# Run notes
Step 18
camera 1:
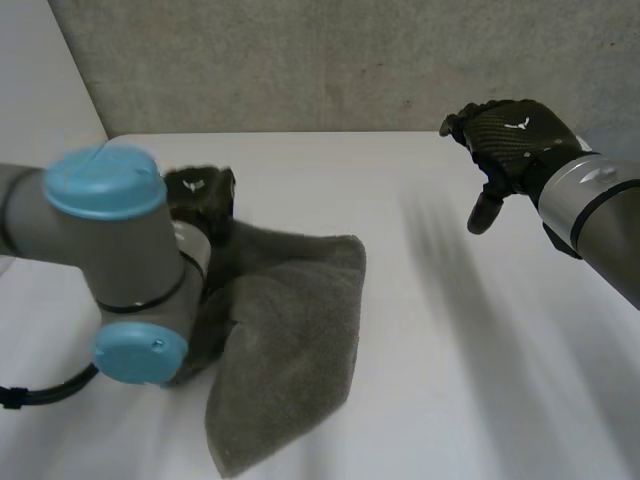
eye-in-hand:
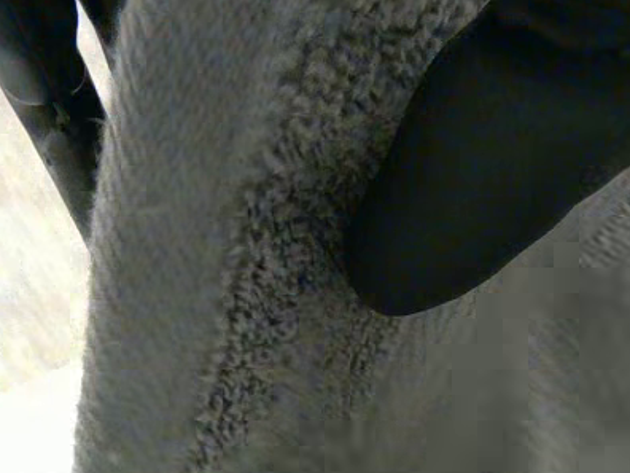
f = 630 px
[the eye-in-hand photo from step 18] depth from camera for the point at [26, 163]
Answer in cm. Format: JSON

{"answer_cm": 59.9}

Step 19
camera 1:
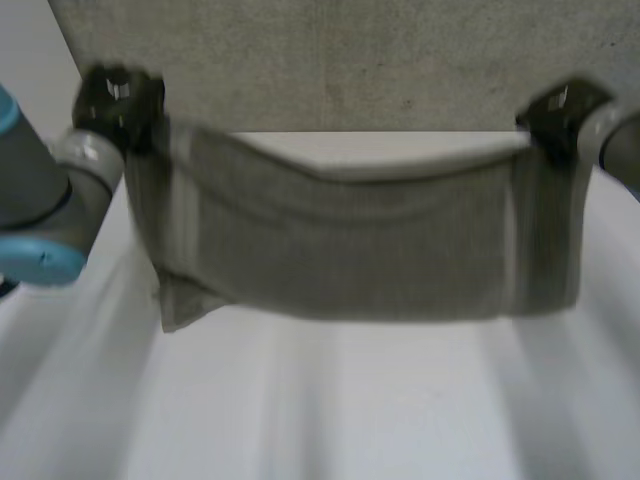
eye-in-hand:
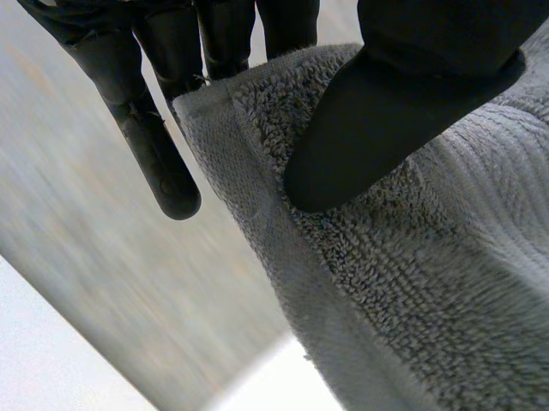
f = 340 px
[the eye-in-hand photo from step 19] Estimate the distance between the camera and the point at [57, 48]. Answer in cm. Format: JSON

{"answer_cm": 51.7}

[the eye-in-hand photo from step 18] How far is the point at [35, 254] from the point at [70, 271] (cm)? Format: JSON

{"answer_cm": 3.6}

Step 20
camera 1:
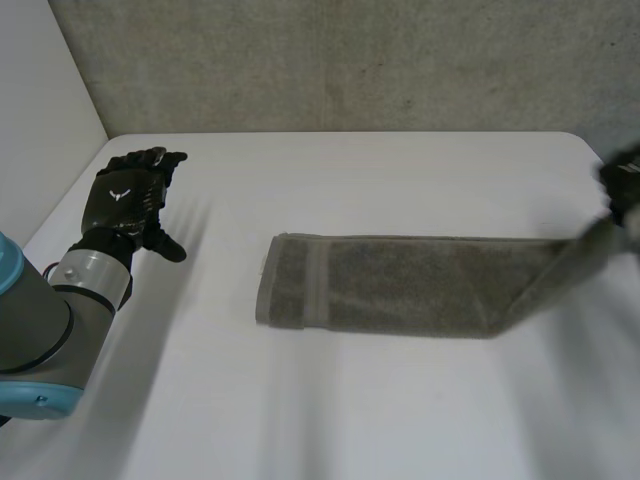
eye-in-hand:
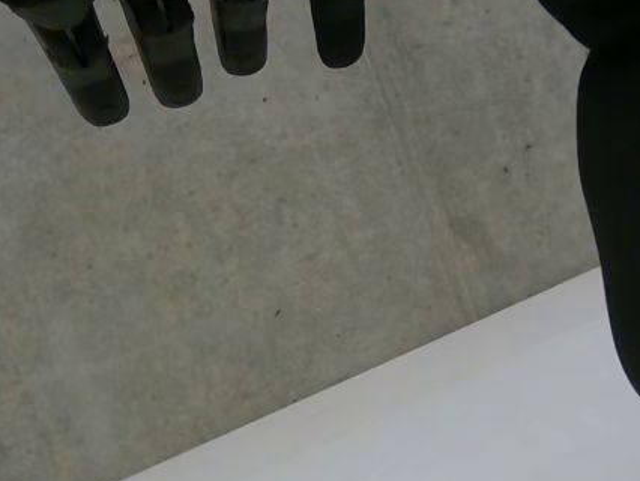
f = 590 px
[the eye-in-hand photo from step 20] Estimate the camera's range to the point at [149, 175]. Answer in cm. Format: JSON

{"answer_cm": 63.1}

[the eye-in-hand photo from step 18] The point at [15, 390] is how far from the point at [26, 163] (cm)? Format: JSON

{"answer_cm": 23.3}

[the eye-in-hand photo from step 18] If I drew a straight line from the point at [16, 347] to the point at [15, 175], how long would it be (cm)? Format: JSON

{"answer_cm": 17.3}

